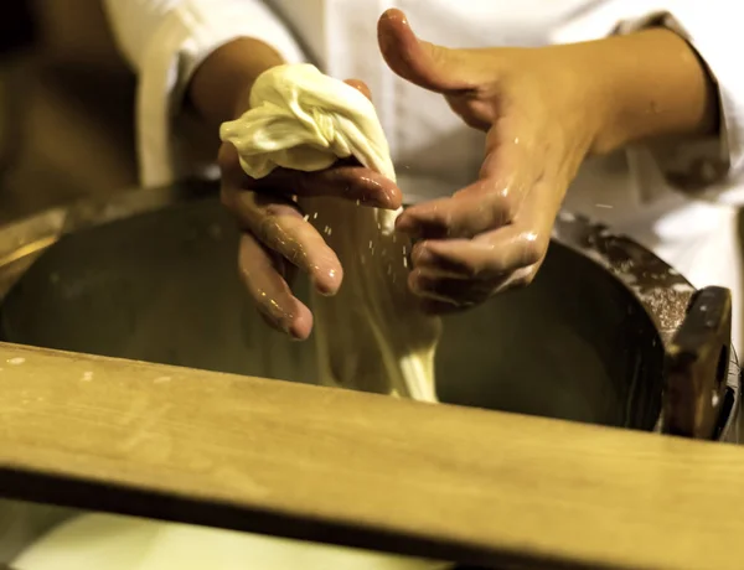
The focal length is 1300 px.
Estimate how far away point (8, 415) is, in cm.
87.5
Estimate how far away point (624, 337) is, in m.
1.185
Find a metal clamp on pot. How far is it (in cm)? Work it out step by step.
Location: (699, 368)
Edge pixels: (691, 436), (711, 288)
Span in pixels = √((711 - 691)² + (436 - 288)²) = 149 px
Actual span ≈ 10.0 cm
Depth = focal length · actual span / span in pixels = 1300 · 10.0 / 149 = 87.2 cm
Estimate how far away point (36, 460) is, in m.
0.840
